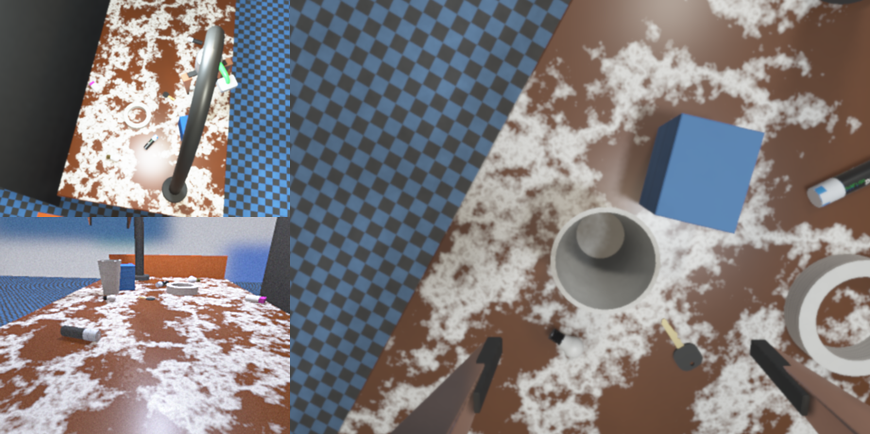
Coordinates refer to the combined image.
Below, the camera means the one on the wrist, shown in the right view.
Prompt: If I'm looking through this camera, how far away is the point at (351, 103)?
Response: Approx. 93.6 centimeters

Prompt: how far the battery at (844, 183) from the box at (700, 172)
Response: Approx. 15.3 centimeters

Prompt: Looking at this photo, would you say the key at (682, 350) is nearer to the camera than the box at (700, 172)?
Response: No

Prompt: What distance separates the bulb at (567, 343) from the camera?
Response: Approx. 32.8 centimeters

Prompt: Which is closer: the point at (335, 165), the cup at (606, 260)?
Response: The cup at (606, 260)

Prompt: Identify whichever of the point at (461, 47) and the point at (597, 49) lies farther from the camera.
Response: The point at (461, 47)

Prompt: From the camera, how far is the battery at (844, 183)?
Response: Approx. 30.3 centimeters

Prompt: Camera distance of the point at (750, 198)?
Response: Approx. 32.4 centimeters

